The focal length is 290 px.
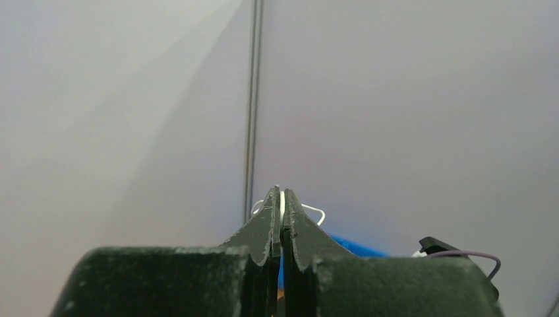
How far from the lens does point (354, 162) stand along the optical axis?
3.077 ft

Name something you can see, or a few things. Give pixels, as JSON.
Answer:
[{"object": "white cable", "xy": [315, 210]}]

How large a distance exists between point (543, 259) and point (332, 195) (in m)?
0.62

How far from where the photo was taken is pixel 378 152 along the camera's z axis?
896mm

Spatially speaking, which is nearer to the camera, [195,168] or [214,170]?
[195,168]

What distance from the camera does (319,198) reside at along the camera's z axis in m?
1.03

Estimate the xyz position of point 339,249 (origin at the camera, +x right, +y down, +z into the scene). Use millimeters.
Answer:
(15, 24, 77)

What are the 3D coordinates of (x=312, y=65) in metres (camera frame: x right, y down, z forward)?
(0.089, -0.301, 0.901)

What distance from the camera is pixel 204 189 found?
0.89 m

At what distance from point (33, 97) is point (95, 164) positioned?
0.15 m

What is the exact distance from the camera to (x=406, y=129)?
0.84m

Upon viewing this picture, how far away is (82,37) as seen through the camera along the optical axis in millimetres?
481

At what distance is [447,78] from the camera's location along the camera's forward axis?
76.2 centimetres

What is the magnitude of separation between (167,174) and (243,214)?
49.2cm

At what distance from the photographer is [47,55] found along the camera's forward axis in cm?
44.3

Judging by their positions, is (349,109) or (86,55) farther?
(349,109)

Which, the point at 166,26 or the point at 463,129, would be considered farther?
the point at 463,129

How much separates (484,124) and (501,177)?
15.8 cm
